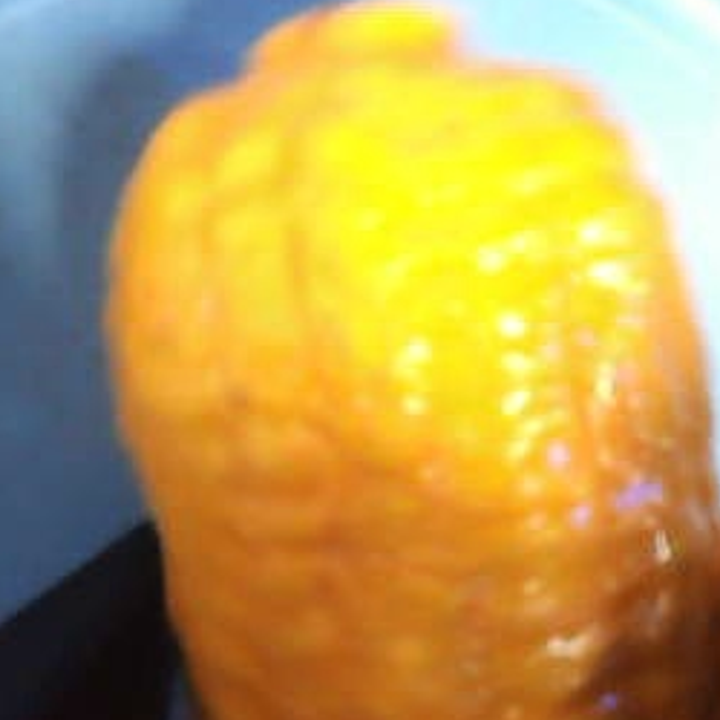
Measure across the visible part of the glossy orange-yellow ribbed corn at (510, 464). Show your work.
Real size ≈ 4.7 cm
Endpoints: (156, 518), (705, 435)
Size in pixels = √((705 - 156)² + (518 - 435)²) = 555 px
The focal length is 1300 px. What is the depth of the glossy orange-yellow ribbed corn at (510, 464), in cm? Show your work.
Depth = focal length × real size / size in pixels = 1300 × 4.7 / 555 = 11.0 cm
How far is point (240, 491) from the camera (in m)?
0.103
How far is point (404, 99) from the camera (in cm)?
10.8
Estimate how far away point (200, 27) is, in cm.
15.1
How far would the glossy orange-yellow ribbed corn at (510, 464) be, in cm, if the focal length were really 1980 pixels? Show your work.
Depth = focal length × real size / size in pixels = 1980 × 4.7 / 555 = 16.8 cm
